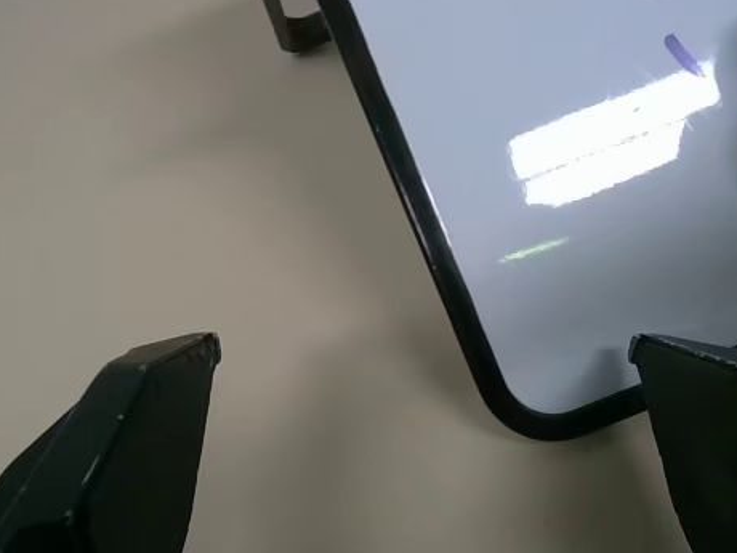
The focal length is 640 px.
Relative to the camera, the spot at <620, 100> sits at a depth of 11.5 centimetres.
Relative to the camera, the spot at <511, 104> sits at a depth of 11.6 centimetres.
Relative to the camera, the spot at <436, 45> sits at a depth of 11.9 centimetres.
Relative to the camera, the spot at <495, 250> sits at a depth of 11.2 centimetres.
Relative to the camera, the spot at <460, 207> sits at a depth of 11.4 centimetres.
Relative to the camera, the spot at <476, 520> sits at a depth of 10.8 centimetres.
